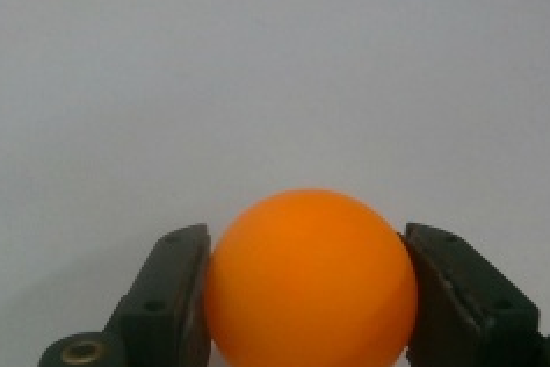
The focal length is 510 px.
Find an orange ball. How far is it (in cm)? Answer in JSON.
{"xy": [309, 291], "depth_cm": 6.9}
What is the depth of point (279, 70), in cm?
19.7
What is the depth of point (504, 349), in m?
0.067
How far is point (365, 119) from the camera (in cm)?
19.1
